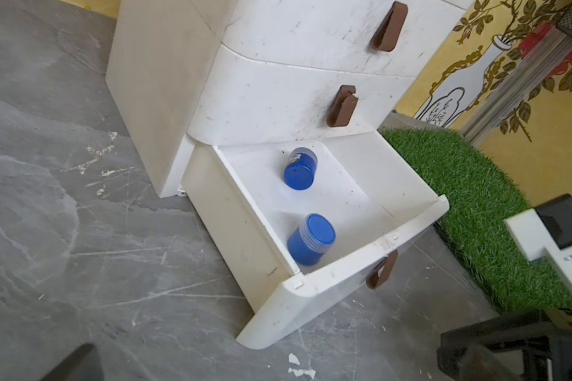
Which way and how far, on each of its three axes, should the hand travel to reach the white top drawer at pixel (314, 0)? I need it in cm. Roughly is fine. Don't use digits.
Three centimetres to the right, seven centimetres up, nineteen centimetres forward.
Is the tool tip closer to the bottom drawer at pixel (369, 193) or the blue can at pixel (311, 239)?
The blue can.
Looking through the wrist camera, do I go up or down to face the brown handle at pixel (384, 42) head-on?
Up.
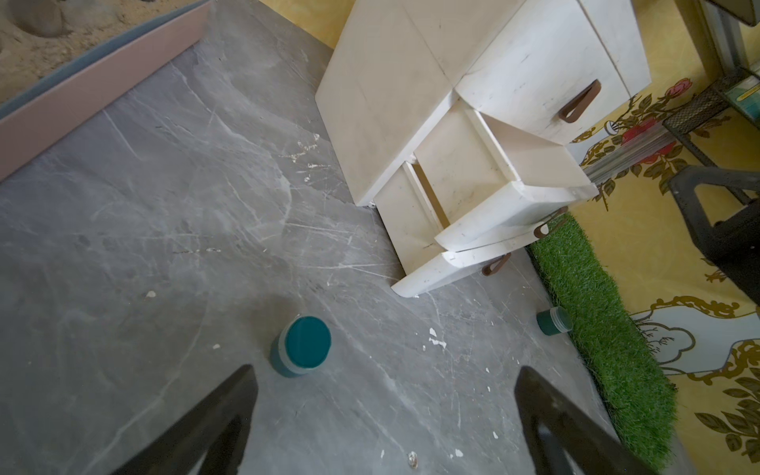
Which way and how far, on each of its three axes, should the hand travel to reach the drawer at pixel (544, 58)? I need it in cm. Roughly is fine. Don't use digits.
Eleven centimetres to the right, ten centimetres up, fifteen centimetres forward.
